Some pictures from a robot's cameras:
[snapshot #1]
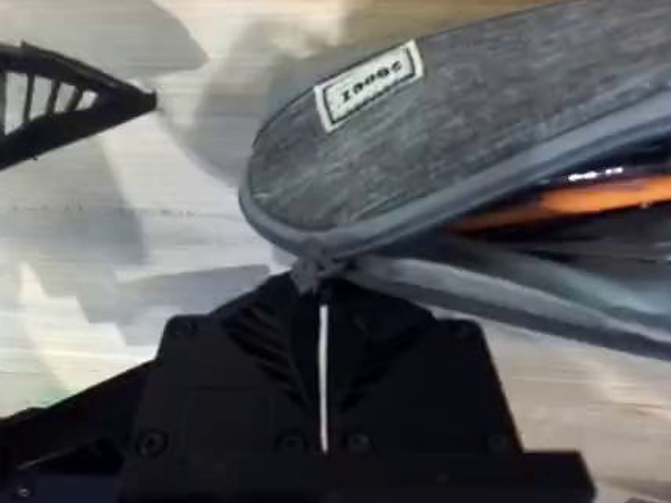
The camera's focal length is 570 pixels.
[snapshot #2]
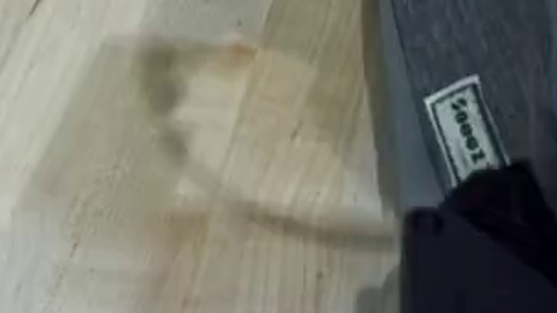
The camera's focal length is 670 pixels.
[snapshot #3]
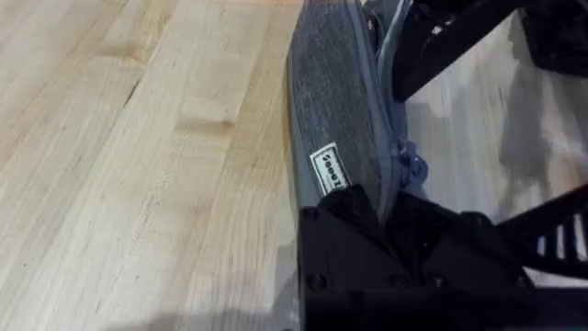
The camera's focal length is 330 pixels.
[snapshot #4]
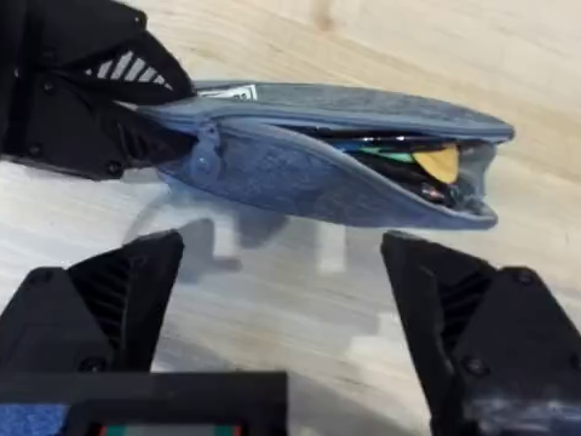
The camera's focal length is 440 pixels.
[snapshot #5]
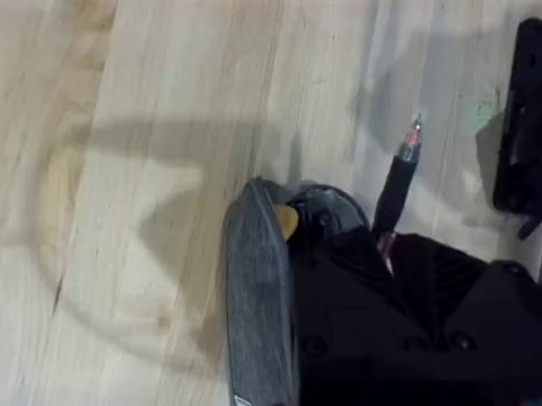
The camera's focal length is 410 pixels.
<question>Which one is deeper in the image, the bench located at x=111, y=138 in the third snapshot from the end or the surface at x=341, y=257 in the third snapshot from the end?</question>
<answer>the bench located at x=111, y=138 in the third snapshot from the end</answer>
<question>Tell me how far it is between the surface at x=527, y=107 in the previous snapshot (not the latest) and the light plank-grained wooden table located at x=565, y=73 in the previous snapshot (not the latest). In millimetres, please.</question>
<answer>42 mm</answer>
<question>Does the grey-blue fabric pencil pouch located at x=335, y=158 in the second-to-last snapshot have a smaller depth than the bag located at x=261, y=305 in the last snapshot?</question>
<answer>yes</answer>
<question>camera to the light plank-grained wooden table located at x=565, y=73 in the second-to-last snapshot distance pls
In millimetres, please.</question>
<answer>350 mm</answer>
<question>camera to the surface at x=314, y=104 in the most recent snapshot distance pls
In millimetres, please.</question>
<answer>375 mm</answer>
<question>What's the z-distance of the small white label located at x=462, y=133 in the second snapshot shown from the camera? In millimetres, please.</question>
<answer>211 mm</answer>
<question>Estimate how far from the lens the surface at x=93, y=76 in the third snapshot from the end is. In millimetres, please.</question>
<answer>283 mm</answer>
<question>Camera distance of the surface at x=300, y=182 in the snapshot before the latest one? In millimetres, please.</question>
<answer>263 mm</answer>
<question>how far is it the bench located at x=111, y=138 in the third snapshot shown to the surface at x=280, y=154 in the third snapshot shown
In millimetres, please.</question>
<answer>131 mm</answer>
